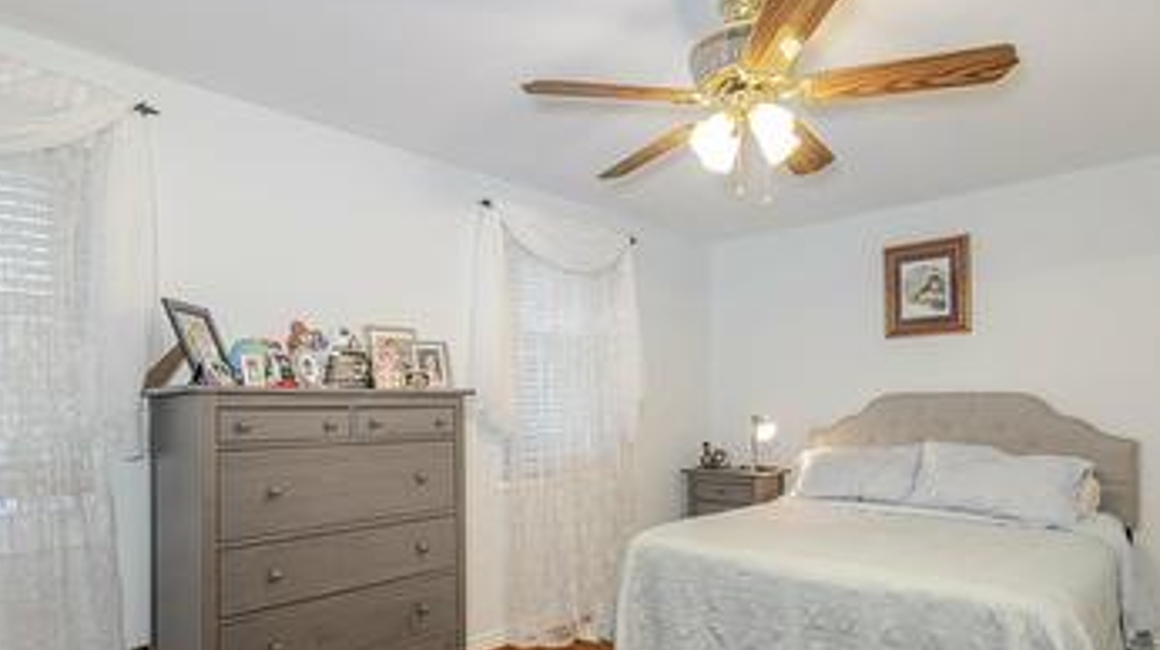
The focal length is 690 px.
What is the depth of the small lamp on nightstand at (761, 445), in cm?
424.8
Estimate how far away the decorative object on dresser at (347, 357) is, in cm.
254.8
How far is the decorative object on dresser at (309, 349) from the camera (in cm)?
247.9
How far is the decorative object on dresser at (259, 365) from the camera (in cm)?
229.3
